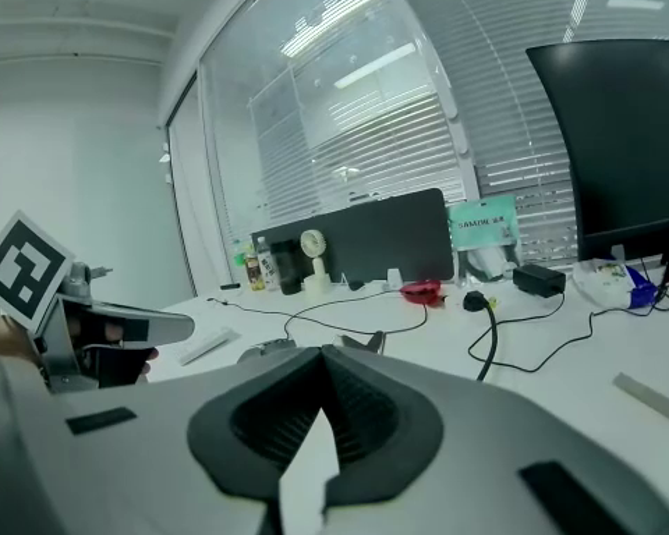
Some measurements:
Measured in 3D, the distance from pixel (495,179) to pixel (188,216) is 206 centimeters.
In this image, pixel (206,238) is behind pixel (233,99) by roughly 59 centimeters.
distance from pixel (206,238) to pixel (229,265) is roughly 49 centimeters
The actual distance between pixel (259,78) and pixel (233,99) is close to 24 centimeters.
